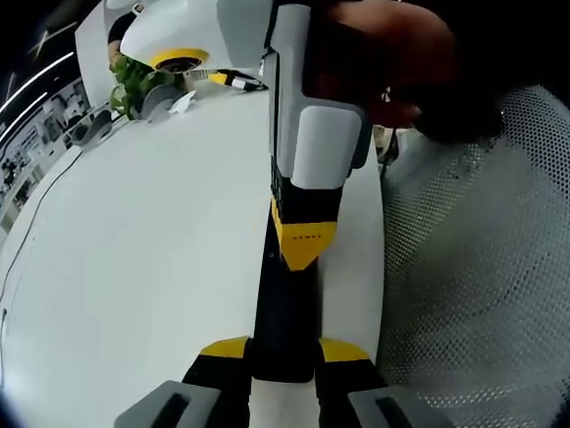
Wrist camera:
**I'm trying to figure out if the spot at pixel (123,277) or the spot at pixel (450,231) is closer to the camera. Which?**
The spot at pixel (450,231)

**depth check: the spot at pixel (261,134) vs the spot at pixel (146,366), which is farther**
The spot at pixel (261,134)

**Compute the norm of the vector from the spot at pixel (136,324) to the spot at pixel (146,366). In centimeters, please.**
Roughly 3.4 cm

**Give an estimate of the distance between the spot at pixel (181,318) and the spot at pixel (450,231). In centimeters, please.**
Roughly 19.3 cm

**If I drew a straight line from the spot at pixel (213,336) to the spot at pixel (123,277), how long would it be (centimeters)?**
Roughly 10.3 cm

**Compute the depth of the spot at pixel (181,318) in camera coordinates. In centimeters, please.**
Roughly 11.7 cm

